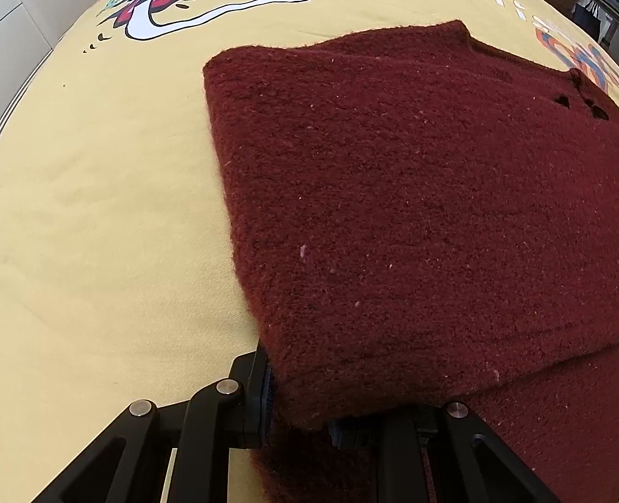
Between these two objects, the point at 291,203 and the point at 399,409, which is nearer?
the point at 399,409

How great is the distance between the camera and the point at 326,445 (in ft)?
0.31

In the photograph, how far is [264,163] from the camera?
0.425ft

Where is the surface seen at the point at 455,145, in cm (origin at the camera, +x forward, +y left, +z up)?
(13.5, -8.0, 5.8)

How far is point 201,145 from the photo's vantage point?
16.3 centimetres

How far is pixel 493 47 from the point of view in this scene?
0.17 m

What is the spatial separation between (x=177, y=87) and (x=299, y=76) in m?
0.11

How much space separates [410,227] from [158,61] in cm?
27.2

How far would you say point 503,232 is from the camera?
0.12m

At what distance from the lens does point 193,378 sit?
120mm

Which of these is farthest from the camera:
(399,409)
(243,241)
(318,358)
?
(243,241)

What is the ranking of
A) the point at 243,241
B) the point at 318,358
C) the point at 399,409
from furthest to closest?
1. the point at 243,241
2. the point at 318,358
3. the point at 399,409

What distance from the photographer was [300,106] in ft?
0.45

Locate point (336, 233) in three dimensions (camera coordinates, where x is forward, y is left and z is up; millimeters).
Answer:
(120, -11, 7)

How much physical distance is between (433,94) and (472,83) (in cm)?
4.5

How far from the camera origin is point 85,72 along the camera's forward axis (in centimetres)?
23.0

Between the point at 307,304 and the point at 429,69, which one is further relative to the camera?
the point at 429,69

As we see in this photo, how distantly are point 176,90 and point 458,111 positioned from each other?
20.4 centimetres

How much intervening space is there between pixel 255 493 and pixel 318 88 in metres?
0.21

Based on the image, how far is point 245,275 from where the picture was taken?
0.379 feet

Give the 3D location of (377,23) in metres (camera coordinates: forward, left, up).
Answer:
(0.205, -0.067, 0.216)

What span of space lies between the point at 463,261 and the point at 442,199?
0.102 feet
